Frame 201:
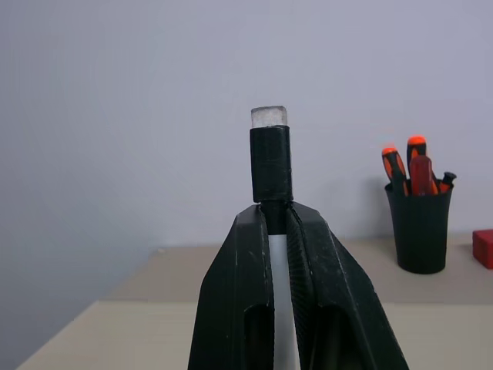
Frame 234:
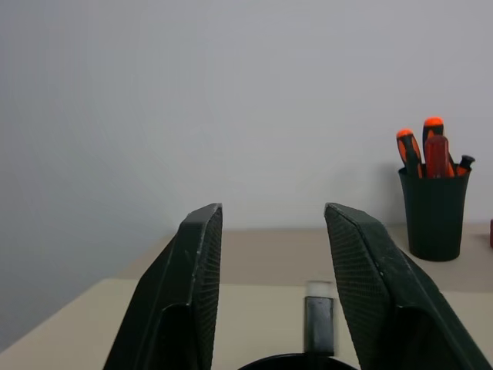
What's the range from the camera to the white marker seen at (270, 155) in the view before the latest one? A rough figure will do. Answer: It's about 100 mm away.
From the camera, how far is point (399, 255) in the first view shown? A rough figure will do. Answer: That's 436 mm.
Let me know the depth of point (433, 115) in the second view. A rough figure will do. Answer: It's roughly 463 mm from the lens.
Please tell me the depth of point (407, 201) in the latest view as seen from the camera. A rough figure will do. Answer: Somewhere near 411 mm.
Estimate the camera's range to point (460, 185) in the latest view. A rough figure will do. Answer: 377 mm.
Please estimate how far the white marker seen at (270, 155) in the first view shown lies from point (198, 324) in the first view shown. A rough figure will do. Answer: About 58 mm, straight-line.
